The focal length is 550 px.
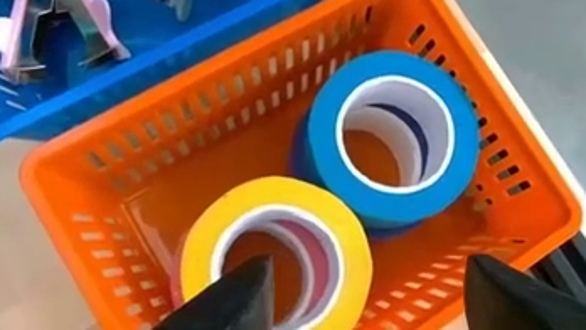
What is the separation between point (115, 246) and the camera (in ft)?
0.649

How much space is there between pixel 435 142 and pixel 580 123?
1.090 m

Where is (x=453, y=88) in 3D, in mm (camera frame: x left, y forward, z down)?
(-57, 193, -27)

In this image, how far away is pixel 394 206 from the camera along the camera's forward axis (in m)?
0.184

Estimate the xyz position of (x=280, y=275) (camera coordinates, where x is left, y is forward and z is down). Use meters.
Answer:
(0.005, 0.219, 0.044)

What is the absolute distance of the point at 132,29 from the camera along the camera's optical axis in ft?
0.787

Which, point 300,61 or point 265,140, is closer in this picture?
point 300,61

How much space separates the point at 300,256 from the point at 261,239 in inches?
0.80

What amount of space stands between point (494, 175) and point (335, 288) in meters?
0.080

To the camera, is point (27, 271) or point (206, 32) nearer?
point (206, 32)

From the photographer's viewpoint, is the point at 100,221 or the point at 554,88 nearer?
the point at 100,221

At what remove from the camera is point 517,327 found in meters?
0.081

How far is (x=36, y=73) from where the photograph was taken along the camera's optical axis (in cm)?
21.6

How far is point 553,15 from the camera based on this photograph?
1.191 metres

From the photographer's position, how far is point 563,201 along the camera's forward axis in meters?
0.182

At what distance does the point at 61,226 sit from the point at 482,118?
0.148 meters

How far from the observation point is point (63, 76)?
0.232 metres

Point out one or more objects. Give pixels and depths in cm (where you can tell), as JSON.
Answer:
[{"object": "yellow roll", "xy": [280, 258]}, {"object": "orange basket", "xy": [96, 223], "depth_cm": 19.3}]
